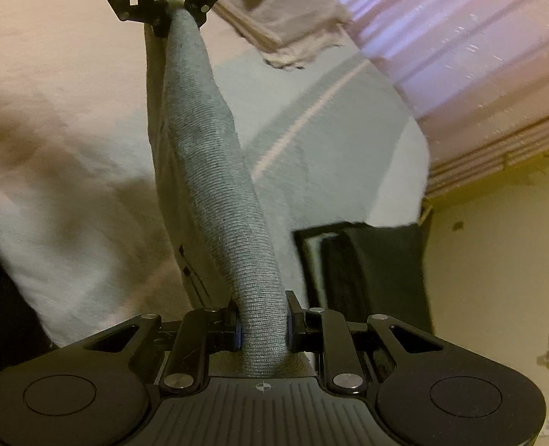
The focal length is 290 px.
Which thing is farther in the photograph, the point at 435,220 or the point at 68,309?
the point at 435,220

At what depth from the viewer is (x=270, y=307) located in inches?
3.82

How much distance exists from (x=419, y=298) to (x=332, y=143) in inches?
17.85

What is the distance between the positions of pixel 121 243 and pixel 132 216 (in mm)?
46

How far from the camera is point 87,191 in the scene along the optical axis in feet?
1.233

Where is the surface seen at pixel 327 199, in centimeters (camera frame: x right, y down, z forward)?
(12.3, -5.4, 65.7)

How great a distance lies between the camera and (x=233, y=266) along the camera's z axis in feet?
0.325

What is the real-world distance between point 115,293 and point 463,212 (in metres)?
2.276

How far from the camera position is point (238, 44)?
2.186 feet

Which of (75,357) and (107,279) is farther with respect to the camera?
(107,279)

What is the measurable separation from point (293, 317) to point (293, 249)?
18.17 inches

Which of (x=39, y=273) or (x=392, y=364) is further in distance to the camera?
(x=39, y=273)

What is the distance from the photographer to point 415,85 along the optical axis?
4.790 ft

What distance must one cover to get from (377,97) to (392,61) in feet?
2.359

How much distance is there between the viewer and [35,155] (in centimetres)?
33.5

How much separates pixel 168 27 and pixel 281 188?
45.4 cm

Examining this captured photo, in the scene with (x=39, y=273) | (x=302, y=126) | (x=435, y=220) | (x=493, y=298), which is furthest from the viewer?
(x=435, y=220)

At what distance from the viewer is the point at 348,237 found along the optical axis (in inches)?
18.63

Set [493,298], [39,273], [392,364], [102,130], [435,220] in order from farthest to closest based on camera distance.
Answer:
1. [435,220]
2. [493,298]
3. [102,130]
4. [39,273]
5. [392,364]

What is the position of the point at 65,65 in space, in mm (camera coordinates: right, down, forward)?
(-411, -318, 392)

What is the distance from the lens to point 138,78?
48.2 centimetres

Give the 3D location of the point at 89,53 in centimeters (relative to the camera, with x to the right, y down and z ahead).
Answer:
(-38.2, -36.0, 42.8)

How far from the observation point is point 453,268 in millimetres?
1611
